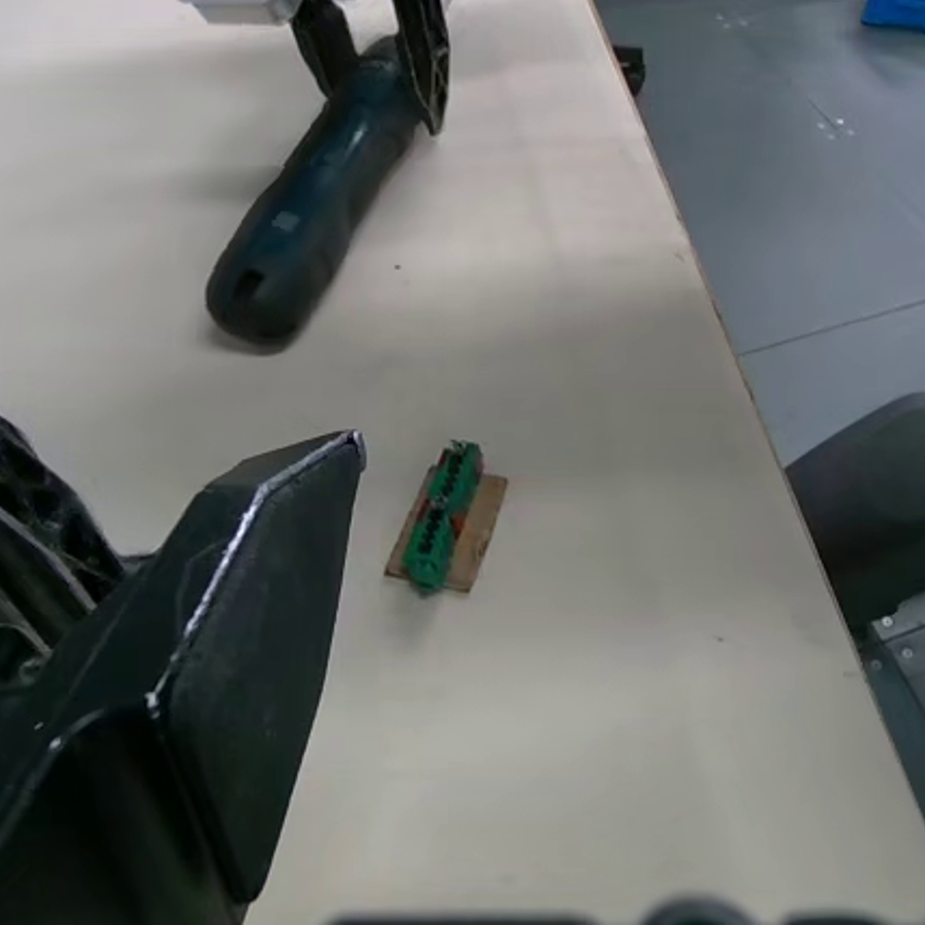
Operator: the dark blue screwdriver barrel at 281,257 broader than 0.06 meters
True or false?
Robot: False.
